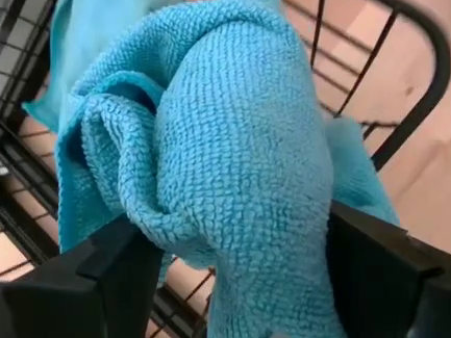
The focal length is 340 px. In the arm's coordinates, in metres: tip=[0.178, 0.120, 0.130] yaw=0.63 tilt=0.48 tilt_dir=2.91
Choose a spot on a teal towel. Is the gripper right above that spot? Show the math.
Teal towel: pixel (221, 143)
Going straight down, the gripper lands at: (233, 214)
Offset right in the picture ≈ 0.005 m, after correcting for the viewing angle (in raw pixels, the point is left of the landing spot)
Offset up in the picture ≈ 0.021 m
Picture right, in the arm's axes = (cos(yaw), sin(yaw)) = (cos(0.63), sin(0.63)) = (0.808, 0.589)
Picture up, in the arm's axes = (-sin(yaw), cos(yaw)) = (-0.589, 0.808)
Move = offset right × picture right + offset up × picture up = 0.005 × (0.808, 0.589) + 0.021 × (-0.589, 0.808) = (-0.008, 0.020) m
New position = tip + move = (0.178, 0.120) + (-0.008, 0.020) = (0.170, 0.140) m
Length of the move = √((-0.008)² + 0.020²) = 0.022 m
Lined up (within 0.02 m)? 0.022 ≥ 0.02, so no
